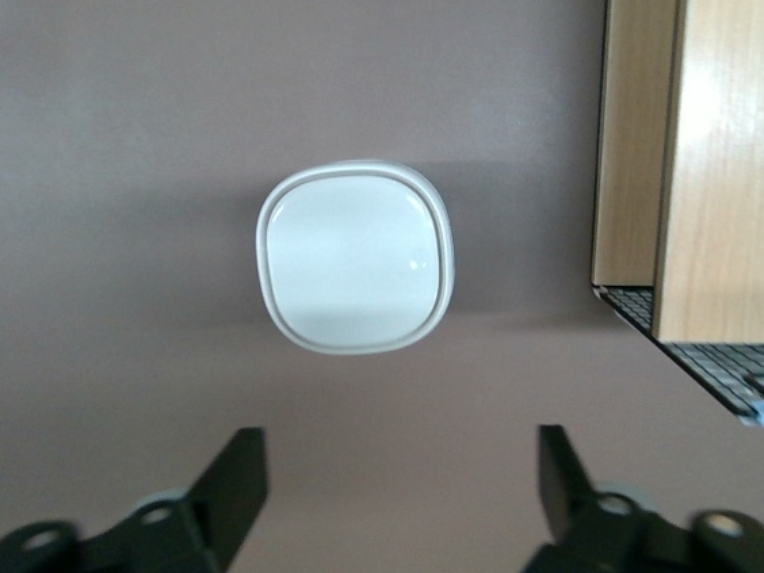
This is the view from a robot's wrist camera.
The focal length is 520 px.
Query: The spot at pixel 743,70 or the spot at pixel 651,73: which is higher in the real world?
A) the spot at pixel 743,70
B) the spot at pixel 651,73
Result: A)
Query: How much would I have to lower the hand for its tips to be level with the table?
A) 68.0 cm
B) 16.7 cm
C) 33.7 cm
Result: C)
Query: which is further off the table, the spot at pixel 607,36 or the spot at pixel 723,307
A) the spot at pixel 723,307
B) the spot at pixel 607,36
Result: A)
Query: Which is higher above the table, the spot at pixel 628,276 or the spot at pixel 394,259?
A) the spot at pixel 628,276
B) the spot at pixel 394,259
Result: B)
